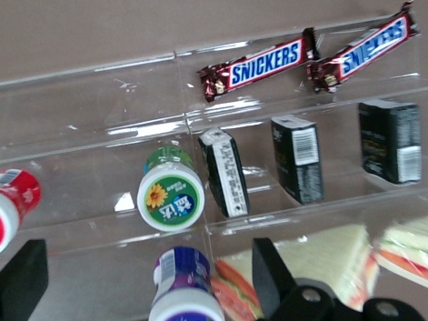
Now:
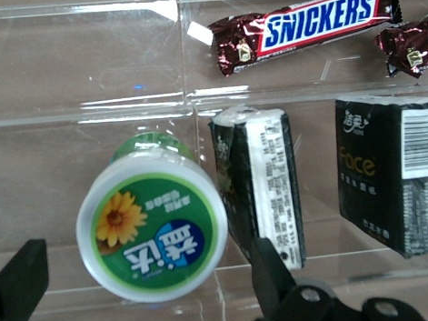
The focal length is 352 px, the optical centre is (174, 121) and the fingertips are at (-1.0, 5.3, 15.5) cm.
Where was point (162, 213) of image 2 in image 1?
[174, 192]
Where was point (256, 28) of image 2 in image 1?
[225, 72]
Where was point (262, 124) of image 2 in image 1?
[220, 144]
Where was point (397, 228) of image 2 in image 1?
[297, 190]
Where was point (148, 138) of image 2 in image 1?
[165, 151]
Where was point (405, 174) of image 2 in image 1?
[297, 163]
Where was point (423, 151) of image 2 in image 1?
[305, 150]
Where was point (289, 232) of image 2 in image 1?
[239, 196]
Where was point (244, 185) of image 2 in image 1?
[215, 174]
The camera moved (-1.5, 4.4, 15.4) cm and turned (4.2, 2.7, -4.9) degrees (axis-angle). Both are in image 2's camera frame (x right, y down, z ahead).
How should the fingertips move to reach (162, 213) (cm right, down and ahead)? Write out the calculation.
In image 1: (174, 192)
Lens distortion: small
Corrected for the turn = (174, 192) rotated by (-4.2, -2.7, 4.9) degrees = (150, 218)
Disparity in x = 150 - 162 = -12 px
Pixels from centre = 150 - 174 = -24 px
Depth = (focal length · move right - pixels from centre · move ahead) / disparity = (352 · (-1.5) - (-24) · 15.4) / (-12) = (-528 - (-369.6)) / (-12) = -158.4 / (-12) = 13.2 cm
Right of the camera = (x - centre x) · depth / focal length = (162 - 174) · 13.2 / 352 = -0.4 cm
Down from the camera = (y - centre y) · depth / focal length = (213 - 121) · 13.2 / 352 = 3.4 cm
Offset = (right, down, depth) - fingertips = (-0.4, 3.4, 13.2) - (-1.0, 5.3, 15.5) = (0.6, -1.9, -2.3) cm
Between the fingers? no
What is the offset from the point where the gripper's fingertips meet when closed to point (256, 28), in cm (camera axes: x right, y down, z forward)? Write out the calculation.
In image 1: (225, 72)
Lens distortion: small
Corrected for the turn = (225, 72) rotated by (-4.2, -2.7, 4.9) degrees = (211, 102)
Disparity in y = 102 - 28 = 74 px
Pixels from centre = 102 - 121 = -19 px
Depth = (focal length · move down - pixels from centre · move ahead) / disparity = (352 · 4.4 - (-19) · 15.4) / 74 = (1548.8 - (-292.6)) / 74 = 1841.4 / 74 = 24.9 cm
Right of the camera = (x - centre x) · depth / focal length = (256 - 174) · 24.9 / 352 = 5.8 cm
Down from the camera = (y - centre y) · depth / focal length = (28 - 121) · 24.9 / 352 = -6.6 cm
Offset = (right, down, depth) - fingertips = (5.8, -6.6, 24.9) - (-1.0, 5.3, 15.5) = (6.8, -11.9, 9.4) cm
Between the fingers? no
